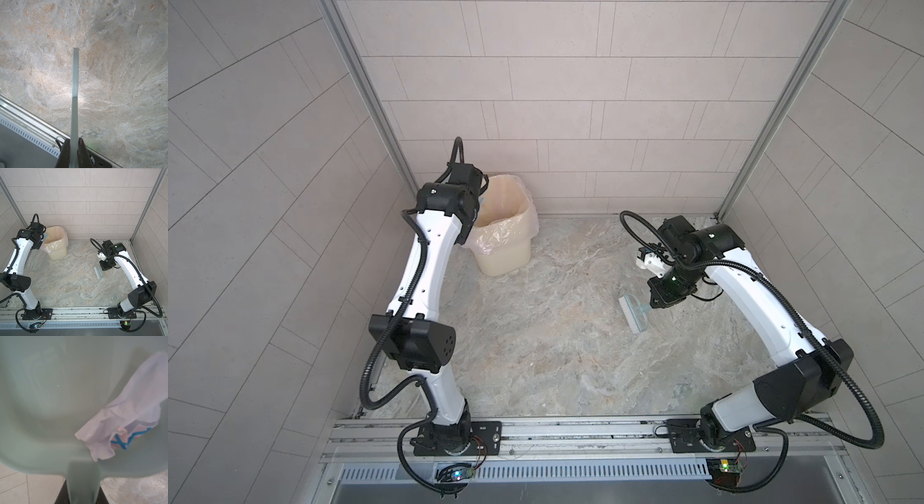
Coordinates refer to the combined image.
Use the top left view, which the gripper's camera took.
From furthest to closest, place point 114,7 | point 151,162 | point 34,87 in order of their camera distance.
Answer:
point 151,162, point 34,87, point 114,7

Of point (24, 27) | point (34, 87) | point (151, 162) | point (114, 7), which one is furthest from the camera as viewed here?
point (151, 162)

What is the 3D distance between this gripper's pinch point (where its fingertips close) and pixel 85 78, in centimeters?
20.3

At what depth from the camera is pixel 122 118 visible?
0.992 ft

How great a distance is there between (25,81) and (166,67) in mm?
394

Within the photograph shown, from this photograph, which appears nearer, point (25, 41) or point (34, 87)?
point (25, 41)

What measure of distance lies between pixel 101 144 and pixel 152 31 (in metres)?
0.34

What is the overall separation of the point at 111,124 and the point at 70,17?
310 millimetres

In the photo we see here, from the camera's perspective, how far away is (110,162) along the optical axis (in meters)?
0.33

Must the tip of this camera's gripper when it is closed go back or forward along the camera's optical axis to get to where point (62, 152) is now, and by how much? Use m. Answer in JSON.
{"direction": "back", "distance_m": 0.020}

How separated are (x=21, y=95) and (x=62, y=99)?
0.524 ft

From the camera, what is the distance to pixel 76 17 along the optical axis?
242 millimetres

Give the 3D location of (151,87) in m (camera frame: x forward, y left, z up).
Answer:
(0.271, -0.172, -0.009)

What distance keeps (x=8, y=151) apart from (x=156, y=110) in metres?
0.62

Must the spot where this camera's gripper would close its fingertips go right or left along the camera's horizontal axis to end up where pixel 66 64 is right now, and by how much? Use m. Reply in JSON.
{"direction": "left", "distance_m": 0.039}

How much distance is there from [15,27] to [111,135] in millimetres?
432

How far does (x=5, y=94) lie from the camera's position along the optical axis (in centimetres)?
32.0

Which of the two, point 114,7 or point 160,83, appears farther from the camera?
point 160,83

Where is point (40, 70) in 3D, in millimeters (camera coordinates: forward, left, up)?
(284, 138, 40)

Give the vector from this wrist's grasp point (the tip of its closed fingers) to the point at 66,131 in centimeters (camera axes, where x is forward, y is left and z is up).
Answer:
(24.7, 5.1, -10.8)

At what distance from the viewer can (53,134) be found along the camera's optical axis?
0.34m

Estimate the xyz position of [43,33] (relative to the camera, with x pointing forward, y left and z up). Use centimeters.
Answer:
(25.6, 11.4, 13.0)

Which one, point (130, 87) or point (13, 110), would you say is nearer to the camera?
point (130, 87)

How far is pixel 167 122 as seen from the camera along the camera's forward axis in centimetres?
29.2

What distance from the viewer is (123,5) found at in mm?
231

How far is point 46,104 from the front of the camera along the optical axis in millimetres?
315
